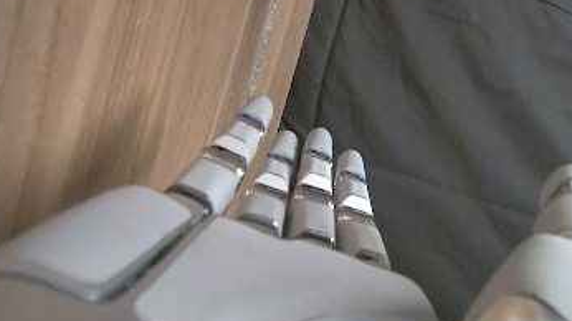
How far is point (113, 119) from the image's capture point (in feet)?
0.648

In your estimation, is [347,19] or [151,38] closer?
[151,38]

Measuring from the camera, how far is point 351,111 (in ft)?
2.178

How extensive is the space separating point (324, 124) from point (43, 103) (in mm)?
543

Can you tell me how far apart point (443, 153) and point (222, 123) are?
1.511ft

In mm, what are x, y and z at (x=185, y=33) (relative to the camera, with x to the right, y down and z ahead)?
(-58, -72, 238)

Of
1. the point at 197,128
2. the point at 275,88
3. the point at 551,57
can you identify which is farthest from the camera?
the point at 551,57

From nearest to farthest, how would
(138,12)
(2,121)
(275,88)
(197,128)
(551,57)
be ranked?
(2,121) < (138,12) < (197,128) < (275,88) < (551,57)

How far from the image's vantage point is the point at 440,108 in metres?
0.645

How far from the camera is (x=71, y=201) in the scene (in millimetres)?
187

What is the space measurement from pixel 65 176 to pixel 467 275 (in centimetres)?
67.5

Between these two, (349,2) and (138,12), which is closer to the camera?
(138,12)

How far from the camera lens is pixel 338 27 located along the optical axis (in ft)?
2.165

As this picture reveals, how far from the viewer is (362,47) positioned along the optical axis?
0.657 meters

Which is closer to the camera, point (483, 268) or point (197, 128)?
point (197, 128)

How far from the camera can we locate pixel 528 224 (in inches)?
25.00

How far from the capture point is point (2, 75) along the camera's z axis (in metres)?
0.134

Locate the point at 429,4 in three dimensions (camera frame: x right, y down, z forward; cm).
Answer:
(26.7, -26.9, 64.0)

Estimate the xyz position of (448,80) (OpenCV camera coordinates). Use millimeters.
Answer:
(306, -139, 641)

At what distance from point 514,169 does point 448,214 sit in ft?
0.496

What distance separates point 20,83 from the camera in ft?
0.463

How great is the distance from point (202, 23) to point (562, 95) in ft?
2.250

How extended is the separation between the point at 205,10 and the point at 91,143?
11.3cm
